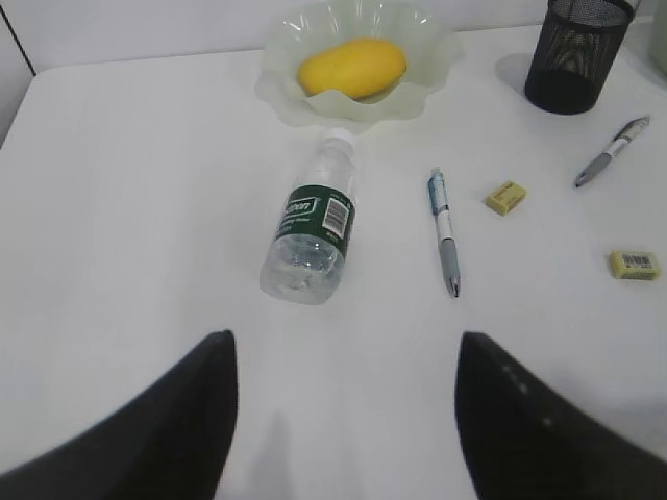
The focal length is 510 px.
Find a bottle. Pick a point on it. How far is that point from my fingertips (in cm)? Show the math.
Where the fingertips would meet: at (343, 366), depth ~ 12.0 cm
Bottle: at (302, 270), depth ~ 38.7 cm
Forward = object depth - fingertip depth = 38.7 - 12.0 = 26.7 cm
Right of the fingertips ~ -2.6 cm
Down from the fingertips ~ -0.2 cm
Total distance = sqrt(forward**2 + right**2 + down**2) = sqrt(26.7**2 + (-2.6)**2 + (-0.2)**2) = 26.8 cm
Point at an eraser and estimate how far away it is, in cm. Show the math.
Pixel: (511, 193)
Opposite edges: (492, 208), (519, 186)
Span in pixels = sqrt((519 - 492)**2 + (208 - 186)**2) = 35 px
Real span ~ 3.3 cm
Depth = focal length * real span / span in pixels = 510 * 3.3 / 35 = 48.1 cm
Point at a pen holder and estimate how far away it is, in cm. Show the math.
Pixel: (582, 33)
Opposite edges: (538, 42), (611, 63)
Span in pixels = sqrt((611 - 538)**2 + (63 - 42)**2) = 76 px
Real span ~ 7.3 cm
Depth = focal length * real span / span in pixels = 510 * 7.3 / 76 = 49.0 cm
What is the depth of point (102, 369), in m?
0.369
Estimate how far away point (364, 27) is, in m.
0.621
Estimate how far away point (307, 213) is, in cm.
39.1
